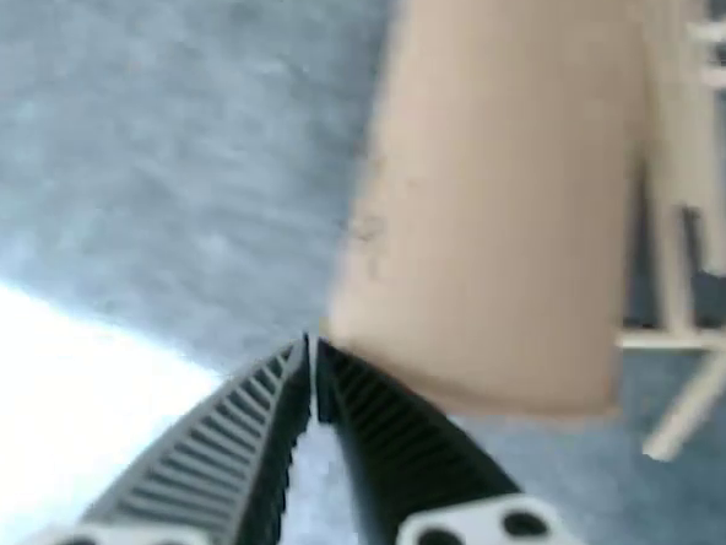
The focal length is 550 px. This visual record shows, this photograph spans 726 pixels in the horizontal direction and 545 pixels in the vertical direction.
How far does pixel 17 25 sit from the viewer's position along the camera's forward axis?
0.619 feet

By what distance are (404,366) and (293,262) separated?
0.066m

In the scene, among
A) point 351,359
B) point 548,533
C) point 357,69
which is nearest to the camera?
point 548,533

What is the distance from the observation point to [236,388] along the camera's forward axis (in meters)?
0.108

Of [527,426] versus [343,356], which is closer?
[343,356]

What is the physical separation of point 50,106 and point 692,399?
8.83 inches

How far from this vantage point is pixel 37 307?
0.209 metres

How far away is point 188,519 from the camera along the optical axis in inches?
3.09

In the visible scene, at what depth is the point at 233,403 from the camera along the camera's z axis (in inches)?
4.11

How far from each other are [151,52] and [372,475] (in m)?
0.154

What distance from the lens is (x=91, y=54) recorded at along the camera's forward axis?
7.27 inches

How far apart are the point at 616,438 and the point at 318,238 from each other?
0.109 meters

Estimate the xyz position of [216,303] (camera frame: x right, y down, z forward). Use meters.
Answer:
(-0.050, 0.011, 0.190)

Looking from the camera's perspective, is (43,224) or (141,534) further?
(43,224)

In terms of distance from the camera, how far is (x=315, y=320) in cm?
18.2

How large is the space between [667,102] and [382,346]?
10.0 cm

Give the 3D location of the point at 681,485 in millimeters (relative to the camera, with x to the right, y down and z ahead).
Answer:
(94, 63, 163)

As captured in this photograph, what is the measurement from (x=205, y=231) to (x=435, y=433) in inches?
4.67

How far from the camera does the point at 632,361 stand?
161 millimetres

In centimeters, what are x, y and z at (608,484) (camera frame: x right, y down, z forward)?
(7.5, 6.4, 16.7)

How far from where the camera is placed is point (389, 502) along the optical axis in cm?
8.2

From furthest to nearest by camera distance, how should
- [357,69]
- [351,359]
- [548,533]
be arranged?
[357,69] → [351,359] → [548,533]

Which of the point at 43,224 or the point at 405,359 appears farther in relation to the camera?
the point at 43,224
